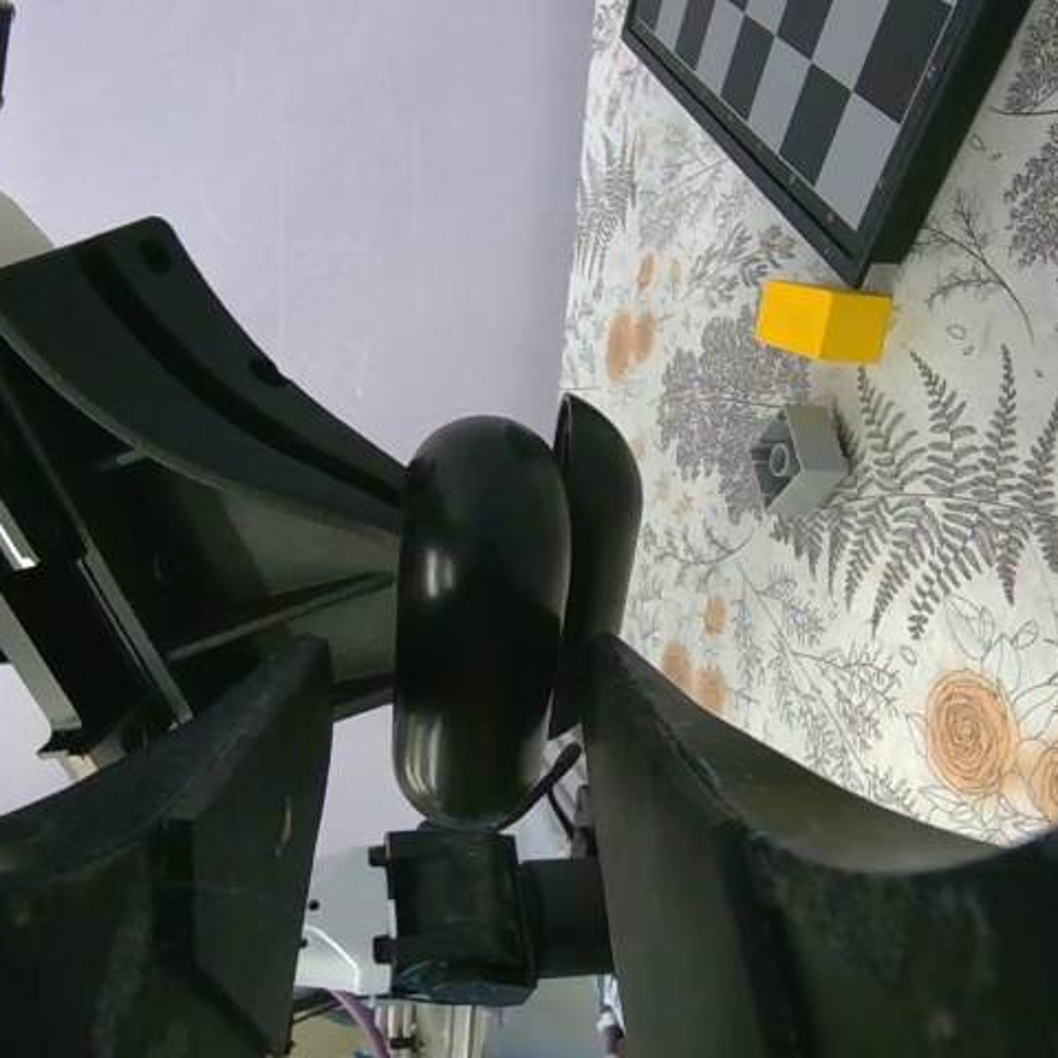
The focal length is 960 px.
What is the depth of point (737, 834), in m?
0.07
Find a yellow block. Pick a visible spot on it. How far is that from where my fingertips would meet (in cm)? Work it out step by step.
Where the fingertips would meet: at (455, 657), depth ≈ 14.9 cm
Yellow block: at (818, 320), depth ≈ 34.3 cm
Forward = object depth − fingertip depth = 34.3 − 14.9 = 19.4 cm
Right of the fingertips ≈ 13.0 cm
Down from the fingertips ≈ -9.8 cm
Straight-line distance = √(forward² + right² + down²) = √(19.4² + 13.0² + (-9.8)²) = 25.3 cm
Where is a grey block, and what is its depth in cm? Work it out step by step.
Location: (799, 457)
Edge pixels: (786, 406), (813, 511)
Size in pixels = √((813 − 786)² + (511 − 406)²) = 108 px
True size ≈ 4.3 cm
Distance from the camera = focal length × true size ÷ size in pixels = 960 × 4.3 ÷ 108 = 38.2 cm
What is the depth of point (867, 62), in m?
0.33
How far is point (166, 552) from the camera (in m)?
0.19
